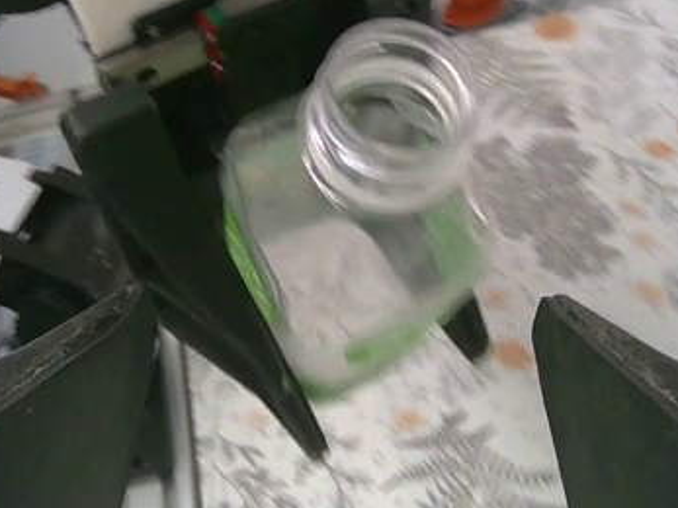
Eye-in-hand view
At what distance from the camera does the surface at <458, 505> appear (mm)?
It's about 448 mm away.

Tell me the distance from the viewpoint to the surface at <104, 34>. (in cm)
Its depth is about 19.0 cm.

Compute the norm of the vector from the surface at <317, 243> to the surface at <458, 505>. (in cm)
My estimate is 31.1 cm.

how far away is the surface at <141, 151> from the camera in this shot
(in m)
The camera is 0.185 m from the surface at <141, 151>.

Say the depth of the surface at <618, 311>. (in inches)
20.1 in.

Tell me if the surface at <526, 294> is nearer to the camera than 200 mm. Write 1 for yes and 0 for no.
0

